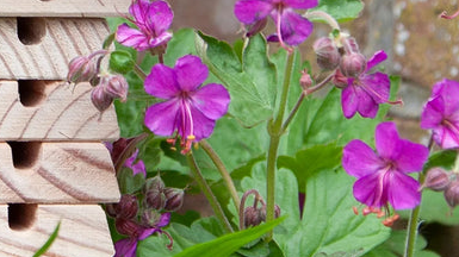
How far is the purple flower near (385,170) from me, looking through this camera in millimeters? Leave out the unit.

465

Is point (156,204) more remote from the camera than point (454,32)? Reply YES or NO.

NO

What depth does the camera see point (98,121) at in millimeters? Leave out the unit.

487

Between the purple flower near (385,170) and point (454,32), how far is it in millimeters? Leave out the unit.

264

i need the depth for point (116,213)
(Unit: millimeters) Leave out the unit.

507

